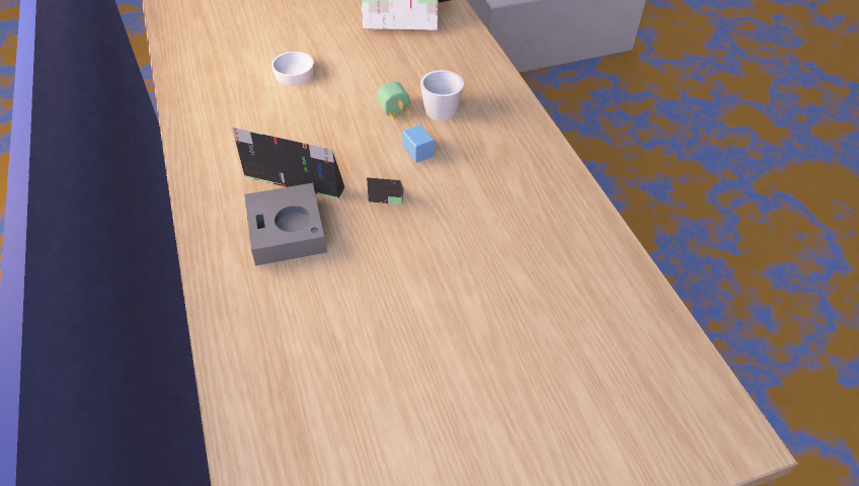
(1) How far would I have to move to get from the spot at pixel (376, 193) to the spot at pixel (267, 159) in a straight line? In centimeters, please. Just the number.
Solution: 15
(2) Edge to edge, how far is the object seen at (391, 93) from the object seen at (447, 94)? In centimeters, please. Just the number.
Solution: 2
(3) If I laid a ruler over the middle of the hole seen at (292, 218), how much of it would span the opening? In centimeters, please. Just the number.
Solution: 4
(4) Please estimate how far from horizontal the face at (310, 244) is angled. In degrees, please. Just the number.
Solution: 89
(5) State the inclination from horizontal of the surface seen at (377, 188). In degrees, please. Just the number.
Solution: 90
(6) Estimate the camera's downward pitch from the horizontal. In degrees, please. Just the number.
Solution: 49
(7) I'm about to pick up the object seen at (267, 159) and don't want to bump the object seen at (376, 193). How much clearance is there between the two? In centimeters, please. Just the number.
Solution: 4
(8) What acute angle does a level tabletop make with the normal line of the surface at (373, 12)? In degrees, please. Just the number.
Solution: 17
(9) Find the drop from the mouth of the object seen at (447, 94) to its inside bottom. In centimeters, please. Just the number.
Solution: 4
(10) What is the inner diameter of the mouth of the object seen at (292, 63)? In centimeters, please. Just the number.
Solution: 6
